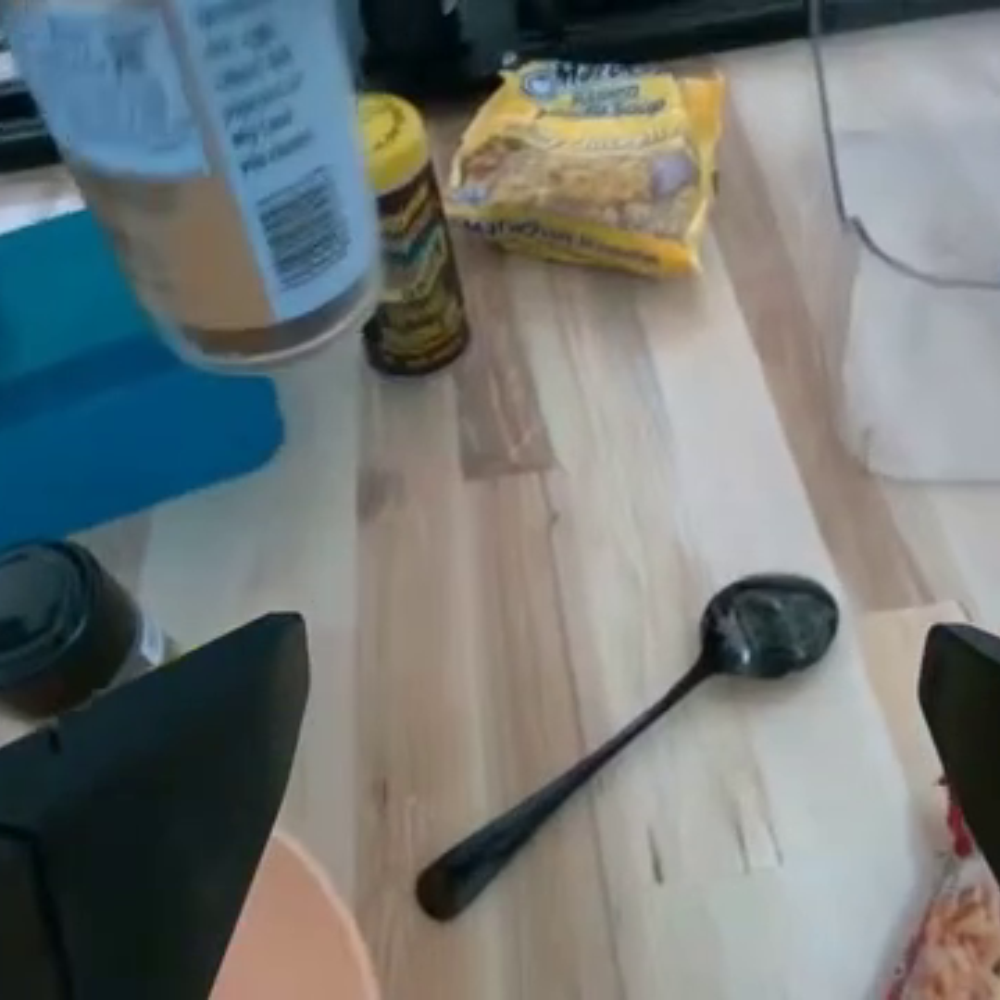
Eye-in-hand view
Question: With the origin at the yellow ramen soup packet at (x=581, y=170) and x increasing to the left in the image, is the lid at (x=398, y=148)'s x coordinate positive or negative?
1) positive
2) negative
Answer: 1) positive

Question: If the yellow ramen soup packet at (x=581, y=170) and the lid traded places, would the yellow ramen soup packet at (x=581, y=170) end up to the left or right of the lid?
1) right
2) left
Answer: 2) left

